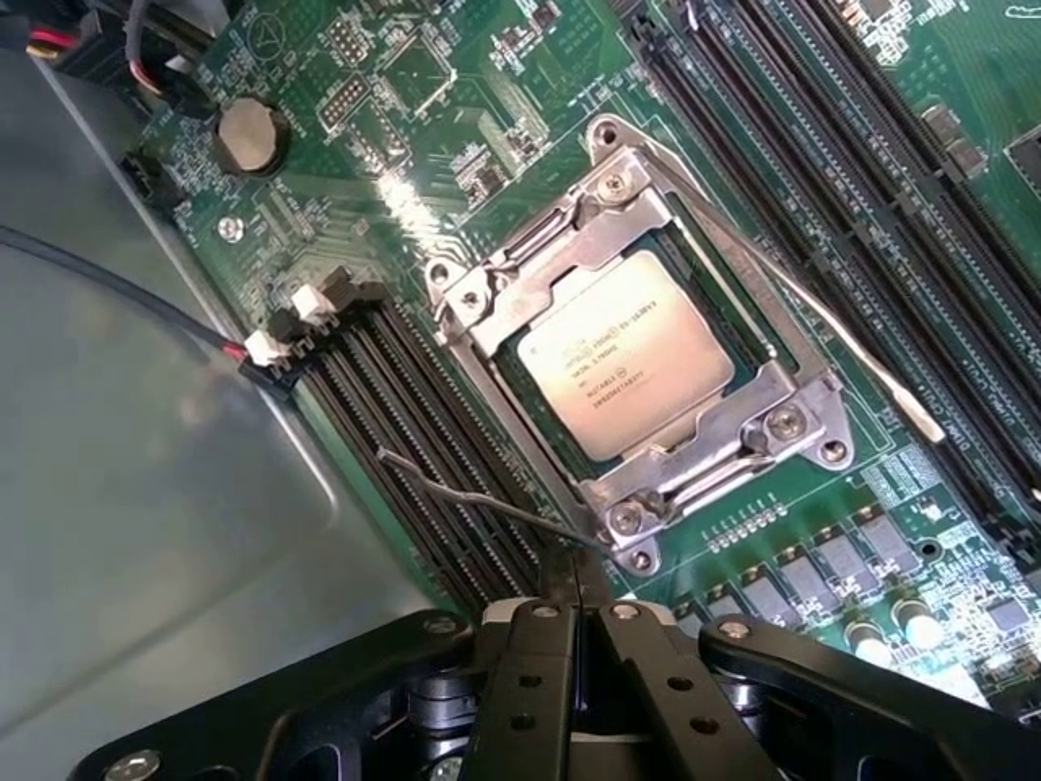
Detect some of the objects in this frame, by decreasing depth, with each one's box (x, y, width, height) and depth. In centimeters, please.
black memory slot: [304, 364, 186, 251], 18.8 cm
black memory slot: [330, 334, 189, 266], 18.5 cm
black memory slot: [351, 324, 184, 270], 17.9 cm
black cable: [0, 226, 246, 134], 17.5 cm
white cable connector: [244, 330, 46, 36], 17.5 cm
green motherboard: [142, 0, 899, 705], 17.1 cm
white cable connector: [291, 285, 44, 40], 16.7 cm
silver CPU processor: [425, 116, 429, 460], 15.9 cm
metal CPU socket bracket: [425, 116, 429, 460], 15.1 cm
black memory slot: [629, 18, 371, 501], 14.6 cm
black memory slot: [688, 26, 353, 480], 14.2 cm
black memory slot: [786, 0, 255, 342], 13.6 cm

